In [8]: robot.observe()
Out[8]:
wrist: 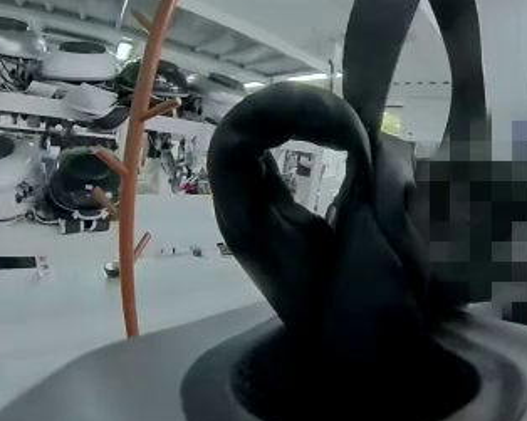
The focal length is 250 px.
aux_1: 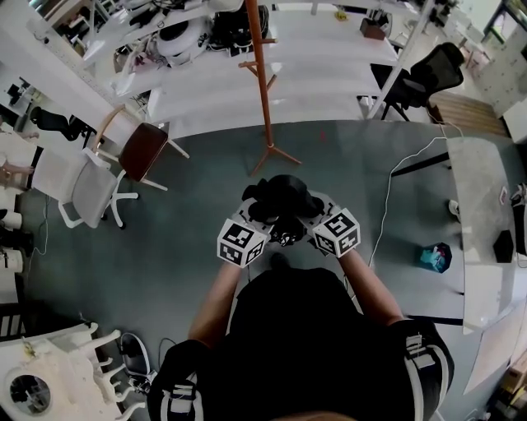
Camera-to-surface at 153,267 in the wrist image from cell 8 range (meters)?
1.551 metres
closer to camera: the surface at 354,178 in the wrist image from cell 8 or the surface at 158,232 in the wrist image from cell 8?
the surface at 354,178 in the wrist image from cell 8
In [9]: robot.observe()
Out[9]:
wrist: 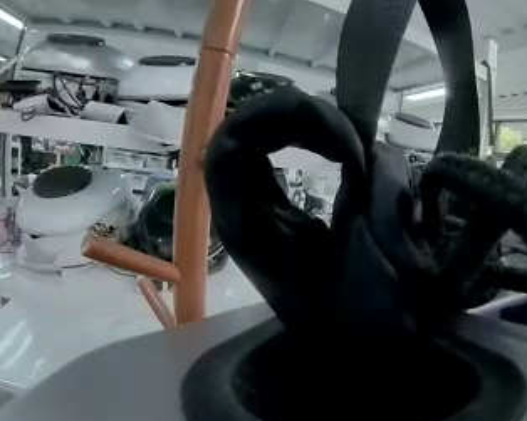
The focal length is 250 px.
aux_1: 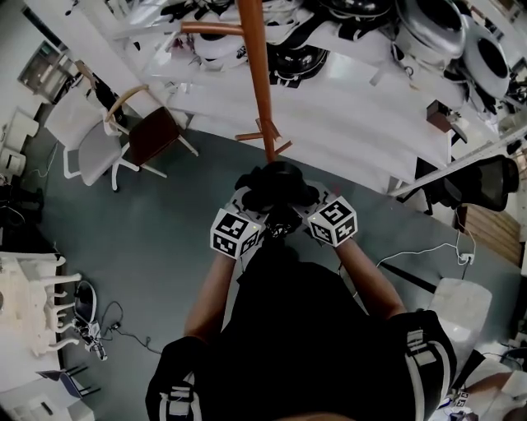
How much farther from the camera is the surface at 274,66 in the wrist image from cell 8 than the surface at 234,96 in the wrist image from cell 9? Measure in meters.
0.705 metres
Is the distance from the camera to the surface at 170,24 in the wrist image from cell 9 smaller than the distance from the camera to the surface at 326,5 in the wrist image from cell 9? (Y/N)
N
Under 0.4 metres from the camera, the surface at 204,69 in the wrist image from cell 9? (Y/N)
Y
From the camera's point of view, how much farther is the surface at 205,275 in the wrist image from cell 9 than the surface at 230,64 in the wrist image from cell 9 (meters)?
0.061 metres
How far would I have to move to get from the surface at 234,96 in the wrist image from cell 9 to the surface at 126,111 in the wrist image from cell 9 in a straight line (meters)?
0.294 metres
